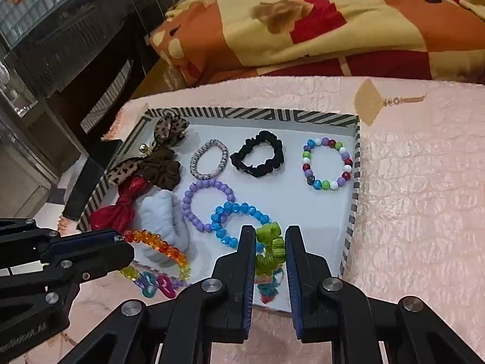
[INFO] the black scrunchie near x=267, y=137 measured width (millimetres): 63
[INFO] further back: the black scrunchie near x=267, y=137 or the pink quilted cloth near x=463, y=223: black scrunchie
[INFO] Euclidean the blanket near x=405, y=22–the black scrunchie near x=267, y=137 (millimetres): 253
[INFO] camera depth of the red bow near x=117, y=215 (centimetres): 29.1
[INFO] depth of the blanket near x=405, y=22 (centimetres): 28.2
